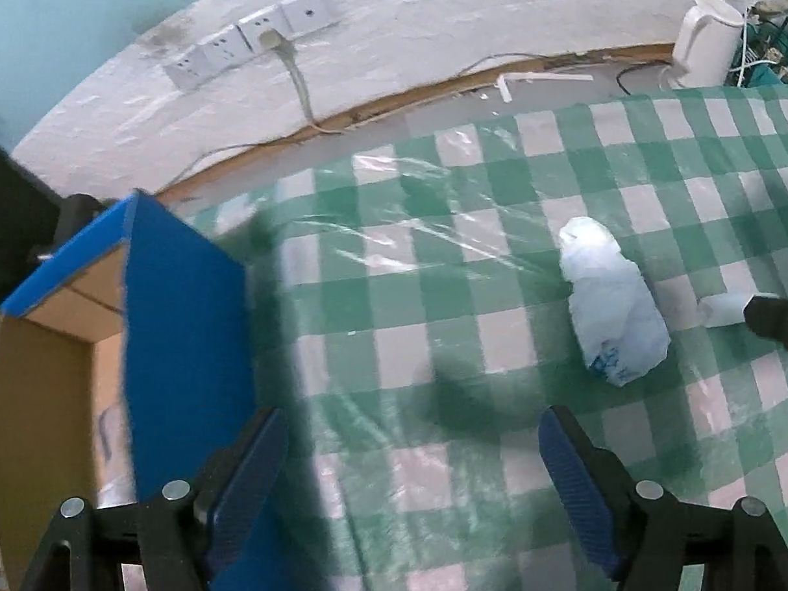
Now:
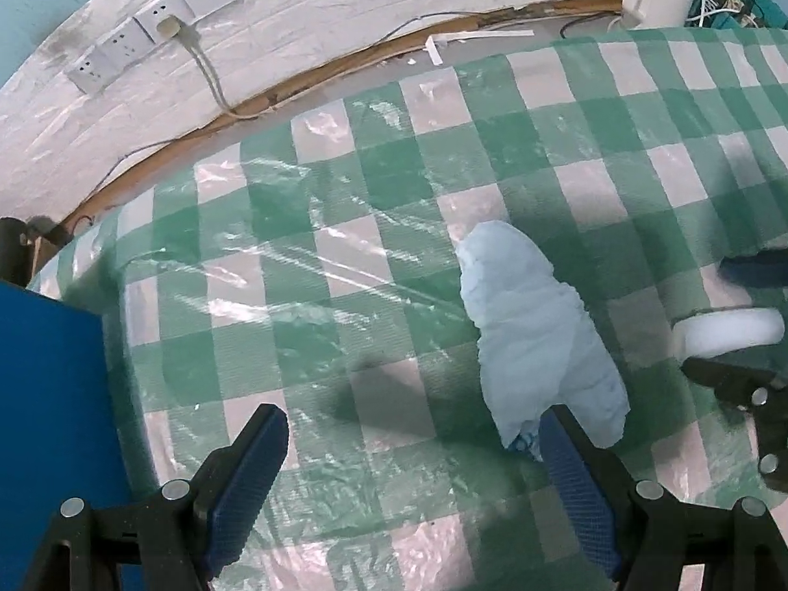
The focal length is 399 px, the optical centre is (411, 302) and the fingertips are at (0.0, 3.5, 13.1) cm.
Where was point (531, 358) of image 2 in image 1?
[610, 298]
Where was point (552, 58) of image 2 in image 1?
[619, 109]
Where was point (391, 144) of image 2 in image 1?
[509, 161]
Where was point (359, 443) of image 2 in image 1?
[481, 366]
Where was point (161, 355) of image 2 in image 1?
[320, 293]
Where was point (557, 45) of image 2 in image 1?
[623, 100]
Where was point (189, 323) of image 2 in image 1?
[347, 271]
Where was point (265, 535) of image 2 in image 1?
[399, 437]
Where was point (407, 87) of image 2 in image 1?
[521, 122]
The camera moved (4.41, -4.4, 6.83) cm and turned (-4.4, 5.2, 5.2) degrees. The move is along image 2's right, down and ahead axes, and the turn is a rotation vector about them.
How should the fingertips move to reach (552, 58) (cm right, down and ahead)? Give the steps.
Same point in image 1: (619, 109)
Lens distortion: too large to triangulate
Estimated depth ≈ 18.2 cm
Right of the camera ≈ 7.8 cm
Down from the camera ≈ -13.6 cm
From the fingertips = (right, down, depth) - fingertips = (7.8, -13.6, 18.2) - (0.0, 3.5, 13.1) = (7.8, -17.1, 5.1) cm
Between the fingers? no
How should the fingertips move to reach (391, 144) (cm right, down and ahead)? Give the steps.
Same point in image 1: (509, 161)
Lens distortion: too large to triangulate
Estimated depth ≈ 18.7 cm
Right of the camera ≈ -1.0 cm
Down from the camera ≈ -7.8 cm
From the fingertips = (right, down, depth) - fingertips = (-1.0, -7.8, 18.7) - (0.0, 3.5, 13.1) = (-1.0, -11.3, 5.6) cm
Between the fingers? no
